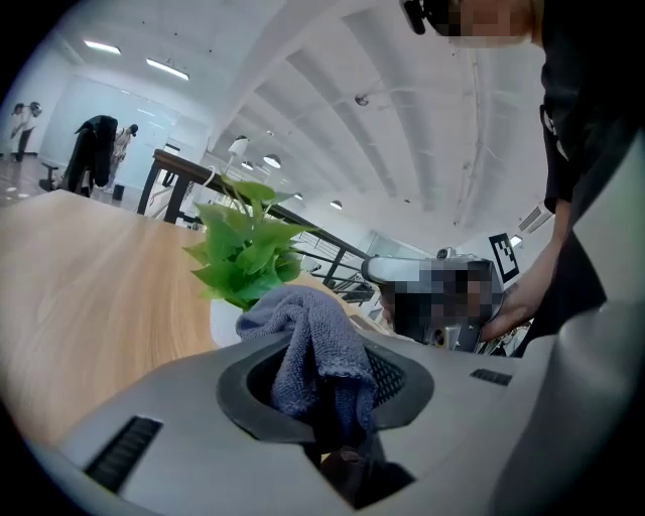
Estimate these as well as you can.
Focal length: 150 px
Give a pixel on a grey-blue cloth, and its distance along the optical axis in cm. It may not be in the frame, in which case answer "N/A".
Answer: (308, 347), 7.7 cm
From this vantage point, how far off is the spot at pixel (358, 118)?
Answer: ~245.7 cm
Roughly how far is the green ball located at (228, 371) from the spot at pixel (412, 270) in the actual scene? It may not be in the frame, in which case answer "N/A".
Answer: N/A
the depth at the spot at pixel (281, 383)?
Answer: ~6.2 cm
